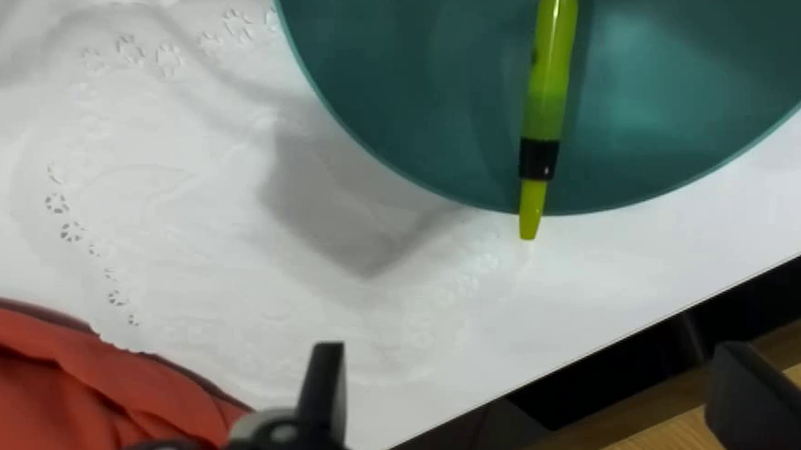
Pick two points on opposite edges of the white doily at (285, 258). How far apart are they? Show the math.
Real span ≈ 25.3 cm
Edges: (51, 37), (413, 378)
Span in the image = sqrt((413 - 51)^2 + (378 - 37)^2) = 497 px
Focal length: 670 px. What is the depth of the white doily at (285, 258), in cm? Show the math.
Depth = focal length * real span / span in the image = 670 * 25.3 / 497 = 34.1 cm
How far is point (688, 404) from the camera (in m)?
0.428
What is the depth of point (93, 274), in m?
0.351
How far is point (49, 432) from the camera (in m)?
0.348
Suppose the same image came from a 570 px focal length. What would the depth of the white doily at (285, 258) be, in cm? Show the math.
Depth = focal length * real span / span in the image = 570 * 25.3 / 497 = 29.0 cm
